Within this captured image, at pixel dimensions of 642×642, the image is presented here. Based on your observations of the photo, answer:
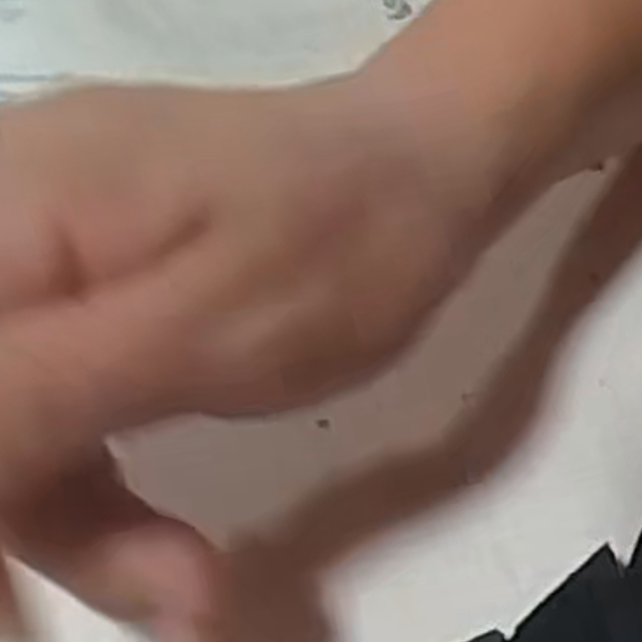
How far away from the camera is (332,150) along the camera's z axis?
184 mm

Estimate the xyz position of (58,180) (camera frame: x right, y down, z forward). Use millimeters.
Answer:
(-36, -19, 166)

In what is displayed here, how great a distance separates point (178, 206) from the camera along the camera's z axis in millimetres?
169

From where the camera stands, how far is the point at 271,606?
0.236 meters

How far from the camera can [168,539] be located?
186 millimetres

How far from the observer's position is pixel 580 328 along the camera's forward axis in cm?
26.6

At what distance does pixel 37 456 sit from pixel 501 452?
0.403 ft

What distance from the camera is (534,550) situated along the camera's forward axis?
237 mm

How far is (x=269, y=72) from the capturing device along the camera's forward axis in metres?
0.334

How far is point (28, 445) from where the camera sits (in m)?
0.158

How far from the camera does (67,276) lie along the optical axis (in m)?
0.167

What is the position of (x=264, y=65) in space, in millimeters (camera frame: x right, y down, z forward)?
(-15, -72, 334)

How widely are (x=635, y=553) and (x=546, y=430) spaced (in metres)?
0.036

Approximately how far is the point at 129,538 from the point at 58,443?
0.030 metres

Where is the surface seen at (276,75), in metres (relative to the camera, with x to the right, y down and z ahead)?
(-0.012, -0.069, 0.335)
